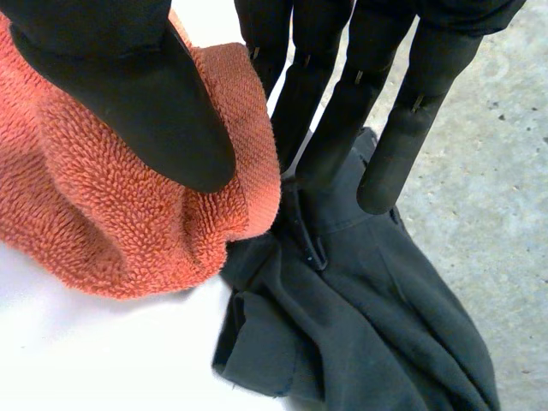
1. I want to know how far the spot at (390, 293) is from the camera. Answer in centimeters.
19.6 cm.
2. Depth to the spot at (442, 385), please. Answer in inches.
7.1 in.
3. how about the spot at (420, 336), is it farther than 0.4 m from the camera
No.
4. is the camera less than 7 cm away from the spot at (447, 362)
No.
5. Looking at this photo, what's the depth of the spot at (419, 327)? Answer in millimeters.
190 mm.
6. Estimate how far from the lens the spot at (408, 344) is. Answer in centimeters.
18.4 cm.
